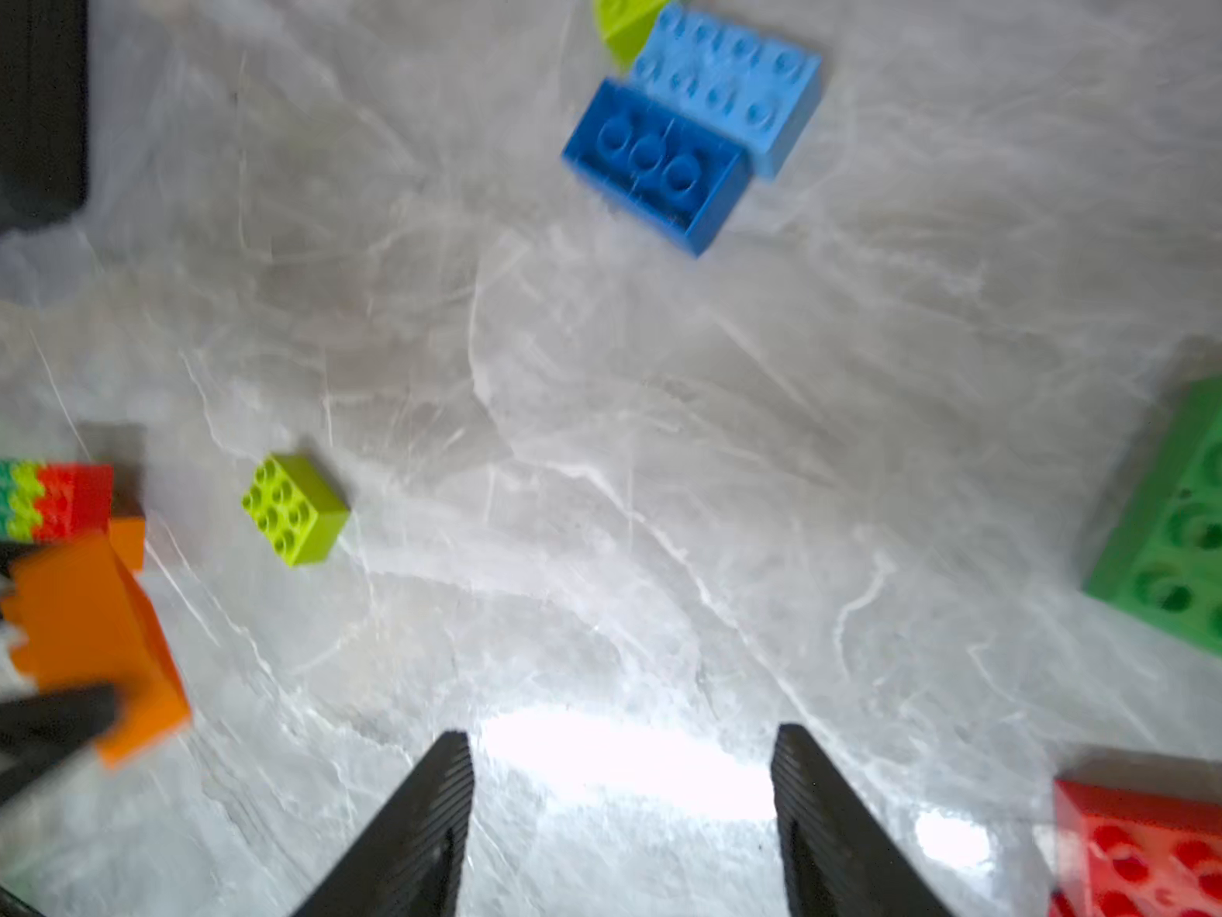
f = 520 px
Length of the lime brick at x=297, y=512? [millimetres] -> The overall length of the lime brick at x=297, y=512 works out to 53 mm.
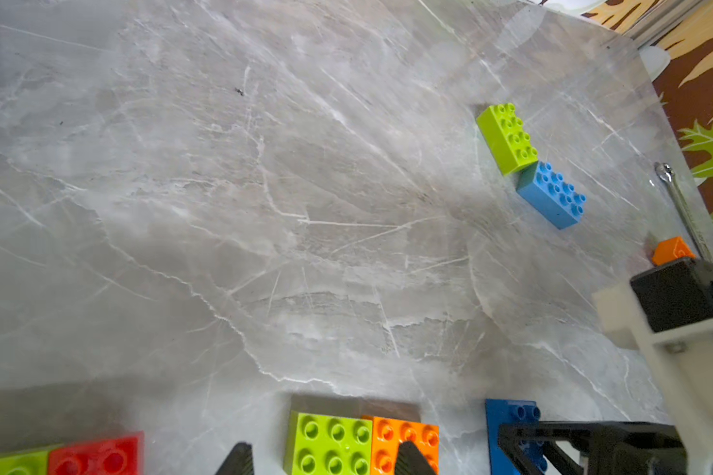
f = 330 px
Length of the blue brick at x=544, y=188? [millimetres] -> The overall length of the blue brick at x=544, y=188 works out to 70 mm.
